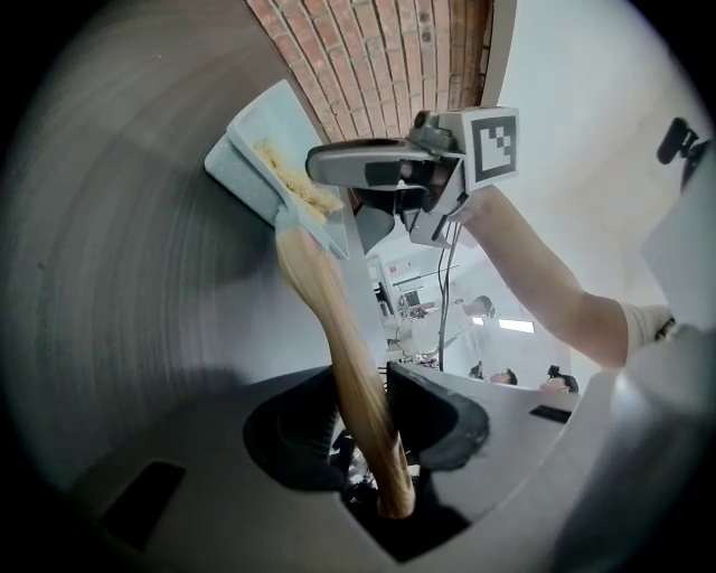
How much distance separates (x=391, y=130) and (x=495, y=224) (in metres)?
0.704

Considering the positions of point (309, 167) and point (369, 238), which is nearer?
point (309, 167)

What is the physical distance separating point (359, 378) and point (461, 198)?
160 millimetres

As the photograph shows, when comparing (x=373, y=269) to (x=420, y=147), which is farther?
(x=373, y=269)

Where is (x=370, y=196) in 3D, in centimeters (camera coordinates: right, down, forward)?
(1.3, -10.6, 19.1)

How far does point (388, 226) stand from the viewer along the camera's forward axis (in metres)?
1.124

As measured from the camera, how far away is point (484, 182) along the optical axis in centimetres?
11.3

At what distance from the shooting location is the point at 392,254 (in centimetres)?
144.5

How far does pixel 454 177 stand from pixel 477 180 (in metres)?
0.021

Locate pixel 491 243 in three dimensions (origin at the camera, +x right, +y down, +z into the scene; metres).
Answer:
(0.171, -0.053, 0.186)

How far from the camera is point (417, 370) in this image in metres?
0.080

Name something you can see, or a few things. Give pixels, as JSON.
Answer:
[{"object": "sponge", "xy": [293, 180]}]

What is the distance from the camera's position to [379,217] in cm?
93.4

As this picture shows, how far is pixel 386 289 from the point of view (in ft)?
4.105

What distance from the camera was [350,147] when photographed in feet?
0.384

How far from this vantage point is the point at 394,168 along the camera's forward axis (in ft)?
0.393

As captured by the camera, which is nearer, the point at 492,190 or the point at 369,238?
the point at 492,190

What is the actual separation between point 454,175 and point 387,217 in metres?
0.964
